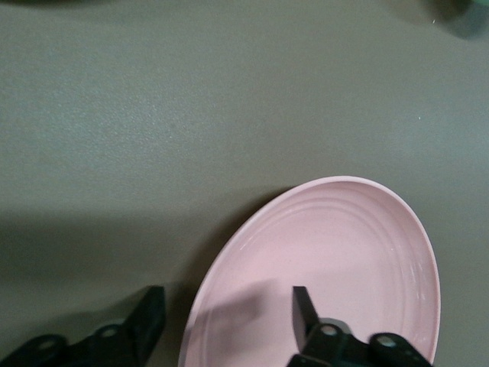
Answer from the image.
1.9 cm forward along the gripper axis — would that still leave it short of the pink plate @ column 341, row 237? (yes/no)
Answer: Yes.
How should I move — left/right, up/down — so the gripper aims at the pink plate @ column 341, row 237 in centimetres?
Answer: Right: 7.6 cm, up: 2.4 cm.
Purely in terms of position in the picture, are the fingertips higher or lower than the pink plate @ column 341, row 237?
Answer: Lower.
